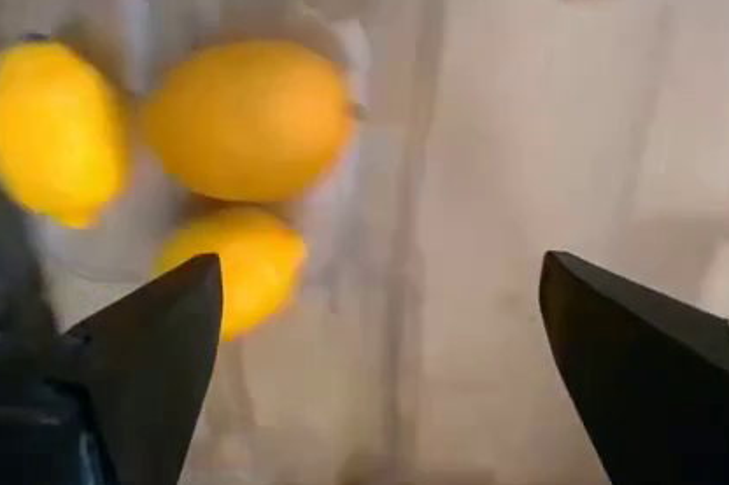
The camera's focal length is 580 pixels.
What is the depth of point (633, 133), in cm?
24.6
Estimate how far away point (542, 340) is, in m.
0.297
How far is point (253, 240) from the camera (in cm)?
21.8
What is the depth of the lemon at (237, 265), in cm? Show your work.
Actual size ≈ 5.0 cm
Edges: (189, 221), (283, 308)
Apparent size = √((283 - 189)² + (308 - 221)²) = 128 px
Depth = focal length · actual size / apparent size = 580 · 5.0 / 128 = 22.7 cm
